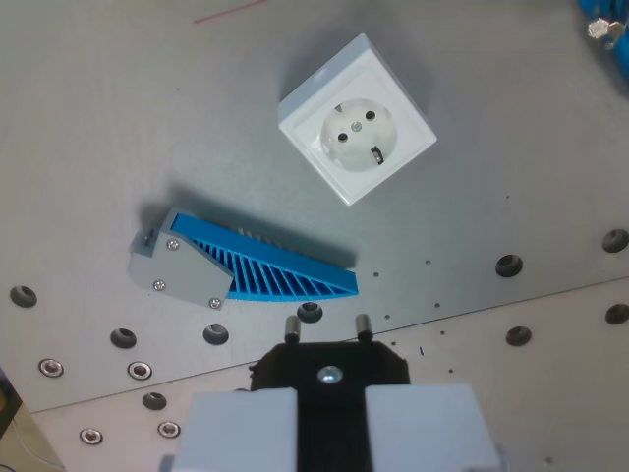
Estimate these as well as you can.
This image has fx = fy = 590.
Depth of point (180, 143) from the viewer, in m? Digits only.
0.361
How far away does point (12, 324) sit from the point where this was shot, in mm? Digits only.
419
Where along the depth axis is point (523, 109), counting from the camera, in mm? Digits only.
359
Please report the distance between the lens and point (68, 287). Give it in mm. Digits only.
406
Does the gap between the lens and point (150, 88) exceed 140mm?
Yes.
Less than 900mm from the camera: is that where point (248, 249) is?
Yes.
